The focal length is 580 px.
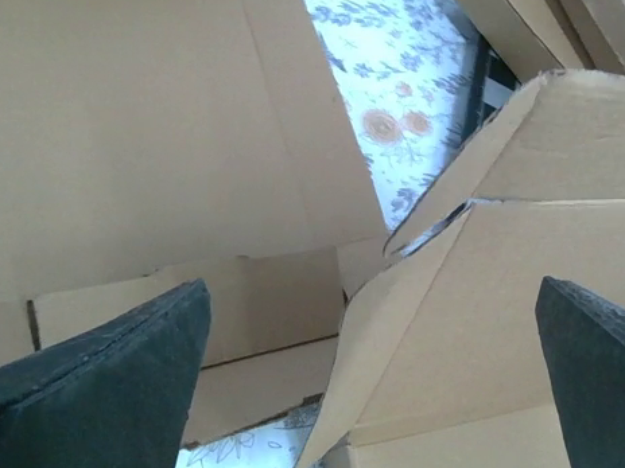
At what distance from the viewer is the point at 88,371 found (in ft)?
0.30

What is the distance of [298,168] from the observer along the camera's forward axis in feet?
1.47

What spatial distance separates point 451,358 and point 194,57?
30.5 cm

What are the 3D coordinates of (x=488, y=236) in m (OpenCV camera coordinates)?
(0.067, 0.001, 0.213)

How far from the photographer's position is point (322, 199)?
44.0 cm

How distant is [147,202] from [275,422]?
0.17 meters

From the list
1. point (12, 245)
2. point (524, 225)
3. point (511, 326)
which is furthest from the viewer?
point (12, 245)

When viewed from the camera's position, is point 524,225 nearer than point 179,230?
Yes

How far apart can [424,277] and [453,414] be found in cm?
20.6

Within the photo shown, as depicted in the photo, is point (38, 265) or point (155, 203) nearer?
point (38, 265)

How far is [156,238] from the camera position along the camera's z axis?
391 millimetres

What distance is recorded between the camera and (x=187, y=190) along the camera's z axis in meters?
0.41

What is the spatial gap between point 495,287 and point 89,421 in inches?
7.58

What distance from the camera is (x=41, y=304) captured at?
319mm

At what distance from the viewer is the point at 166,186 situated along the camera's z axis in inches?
16.04

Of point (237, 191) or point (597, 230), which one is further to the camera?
point (237, 191)

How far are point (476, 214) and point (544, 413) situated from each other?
0.31 m

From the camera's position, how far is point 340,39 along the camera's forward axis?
542 mm

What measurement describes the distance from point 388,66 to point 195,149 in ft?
0.73

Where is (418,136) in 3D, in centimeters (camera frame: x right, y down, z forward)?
(9.8, -9.0, 52.4)

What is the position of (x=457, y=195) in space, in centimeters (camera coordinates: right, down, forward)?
(5.0, -1.3, 19.5)

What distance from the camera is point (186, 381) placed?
13.6cm

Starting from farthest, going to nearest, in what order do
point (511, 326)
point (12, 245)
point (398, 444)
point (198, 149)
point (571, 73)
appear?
point (198, 149) → point (398, 444) → point (12, 245) → point (511, 326) → point (571, 73)
